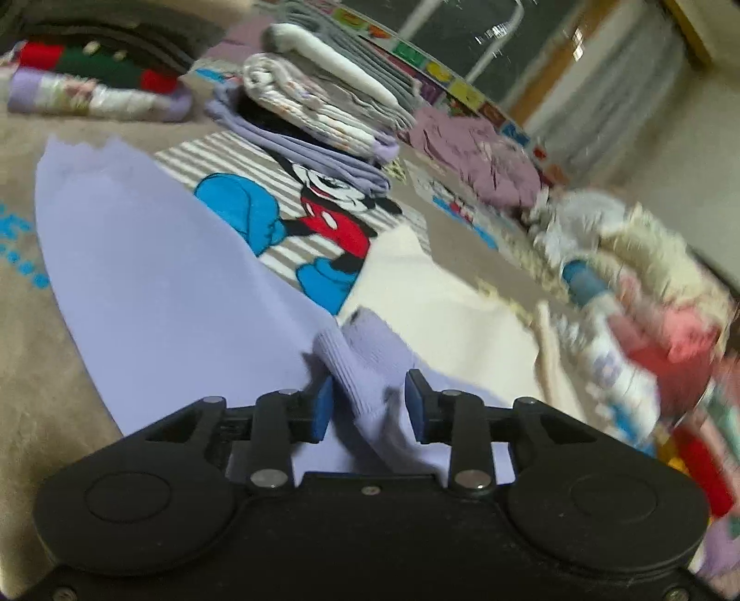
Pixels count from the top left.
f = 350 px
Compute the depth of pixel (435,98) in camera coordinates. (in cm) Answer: 145.9cm
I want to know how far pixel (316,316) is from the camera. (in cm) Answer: 18.9cm
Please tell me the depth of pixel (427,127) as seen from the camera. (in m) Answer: 1.277m
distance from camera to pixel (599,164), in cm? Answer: 152.2cm
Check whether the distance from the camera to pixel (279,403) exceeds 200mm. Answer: no
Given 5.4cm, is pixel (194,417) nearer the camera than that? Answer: no
